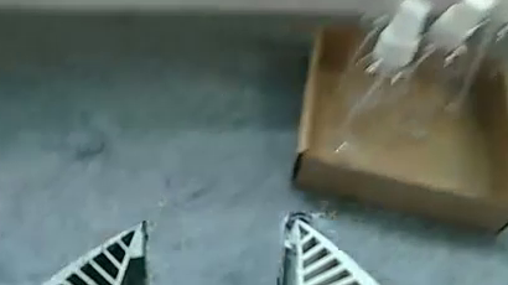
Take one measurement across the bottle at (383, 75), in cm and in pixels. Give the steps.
Real span ≈ 4.1 cm
Edge pixels: (355, 69), (408, 82)
Span in pixels = √((408 − 355)² + (82 − 69)²) = 55 px
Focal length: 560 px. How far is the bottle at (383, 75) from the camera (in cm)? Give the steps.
Depth = focal length × real span / span in pixels = 560 × 4.1 / 55 = 41.7 cm
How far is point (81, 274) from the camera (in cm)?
11.2
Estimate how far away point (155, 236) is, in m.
0.368
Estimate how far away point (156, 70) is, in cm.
45.2
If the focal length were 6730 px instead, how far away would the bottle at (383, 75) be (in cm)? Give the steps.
Depth = focal length × real span / span in pixels = 6730 × 4.1 / 55 = 501.7 cm
